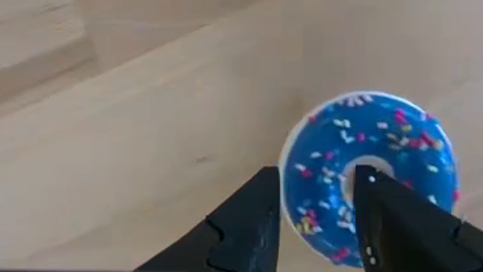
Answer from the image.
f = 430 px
| pre-approach fingertip alignment for the small blue sprinkled donut at [409, 151] | right: 2.6 centimeters; up: 0.9 centimeters |
